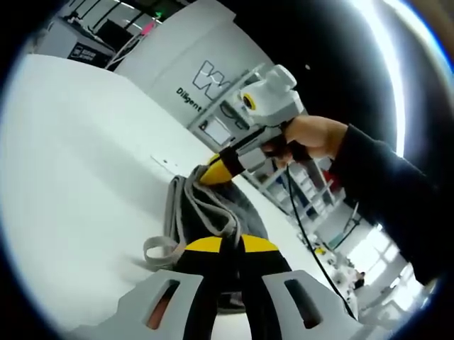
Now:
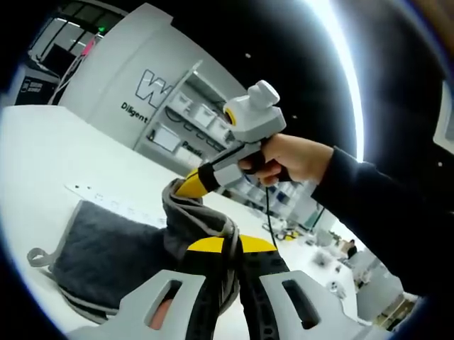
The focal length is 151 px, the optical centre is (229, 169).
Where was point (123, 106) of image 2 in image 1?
[178, 91]
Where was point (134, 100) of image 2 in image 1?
[190, 88]
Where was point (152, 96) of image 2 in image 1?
[209, 88]
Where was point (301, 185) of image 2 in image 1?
[332, 205]
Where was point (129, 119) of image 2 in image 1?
[183, 105]
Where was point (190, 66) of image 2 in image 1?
[252, 66]
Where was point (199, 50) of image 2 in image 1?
[260, 52]
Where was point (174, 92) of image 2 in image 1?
[233, 89]
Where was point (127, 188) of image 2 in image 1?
hidden
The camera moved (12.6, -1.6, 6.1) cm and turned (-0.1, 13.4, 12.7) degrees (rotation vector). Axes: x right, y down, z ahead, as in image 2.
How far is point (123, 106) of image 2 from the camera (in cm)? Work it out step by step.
Match in image 1: (178, 91)
Lens distortion: too large to triangulate
Depth ≈ 179.4 cm
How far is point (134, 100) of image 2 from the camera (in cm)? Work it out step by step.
Match in image 1: (190, 88)
Lens distortion: too large to triangulate
Depth ≈ 187.1 cm
